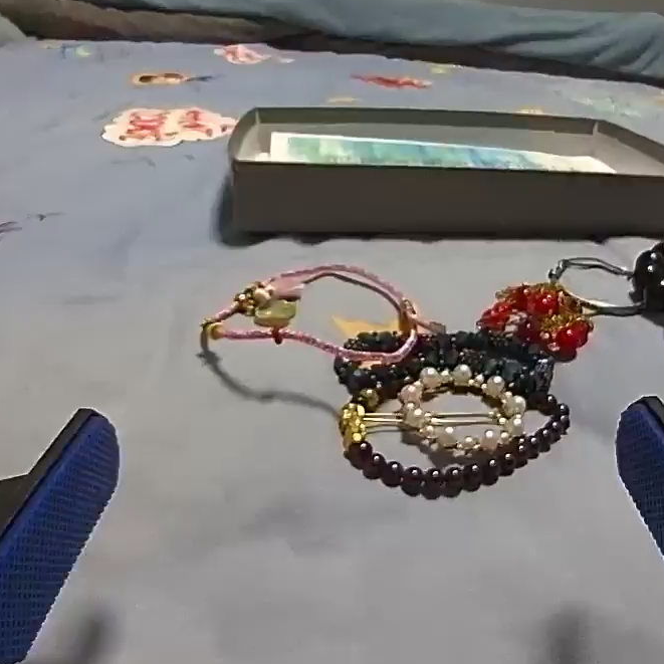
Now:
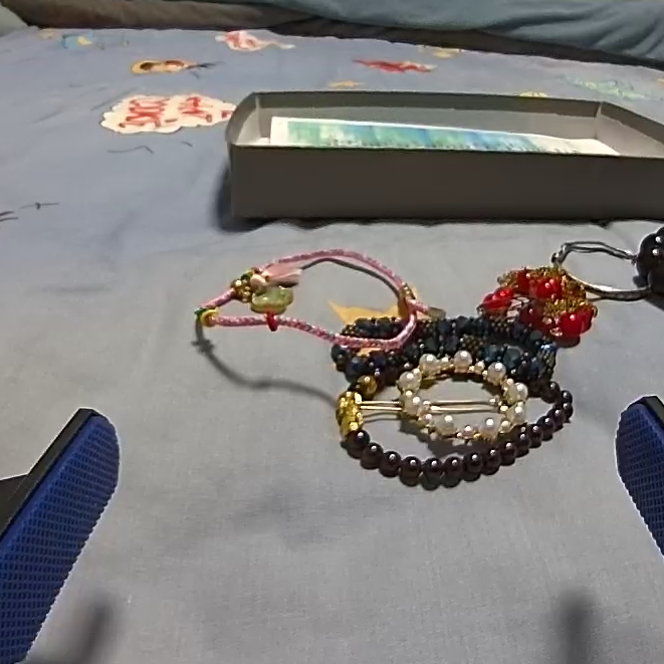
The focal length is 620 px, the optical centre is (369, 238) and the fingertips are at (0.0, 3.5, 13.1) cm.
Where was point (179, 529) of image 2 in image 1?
[189, 537]
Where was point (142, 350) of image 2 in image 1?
[149, 361]
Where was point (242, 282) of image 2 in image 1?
[246, 296]
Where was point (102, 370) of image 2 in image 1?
[111, 380]
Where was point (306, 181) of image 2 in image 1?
[308, 196]
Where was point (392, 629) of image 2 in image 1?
[399, 635]
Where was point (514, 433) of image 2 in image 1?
[513, 444]
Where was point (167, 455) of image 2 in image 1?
[176, 465]
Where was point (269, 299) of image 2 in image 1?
[273, 313]
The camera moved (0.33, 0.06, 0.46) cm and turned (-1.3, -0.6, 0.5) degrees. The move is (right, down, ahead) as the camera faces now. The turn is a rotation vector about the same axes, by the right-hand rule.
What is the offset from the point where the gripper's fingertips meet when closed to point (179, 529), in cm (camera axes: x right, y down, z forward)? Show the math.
Match in image 1: (189, 537)
Lens distortion: too large to triangulate
Depth ≈ 13.1 cm
Right of the camera ≈ -4.5 cm
Down from the camera ≈ 6.9 cm
From the fingertips = (right, down, depth) - fingertips = (-4.5, 6.9, 13.1) - (0.0, 3.5, 13.1) = (-4.5, 3.4, 0.0) cm
Between the fingers? no
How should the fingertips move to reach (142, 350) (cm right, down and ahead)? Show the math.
Match in image 1: (149, 361)
Lens distortion: noticeable, but triangulation still works here
Corrected for the turn = (149, 361) rotated by (1.3, 0.6, -0.5) degrees = (158, 348)
Parallax in x = 158 - 142 = 16 px
Pixels from centre = 158 - 369 = -211 px
Depth = (focal length × move right - pixels from centre × move ahead) / parallax = (620 × 0.33 - (-211) × 0.46) / 16 = (204.6 - (-97.06)) / 16 = 301.66 / 16 = 18.9 cm
Right of the camera ≈ -7.3 cm
Down from the camera ≈ 3.6 cm
From the fingertips = (right, down, depth) - fingertips = (-7.3, 3.6, 18.9) - (0.0, 3.5, 13.1) = (-7.3, 0.1, 5.8) cm
Between the fingers? no
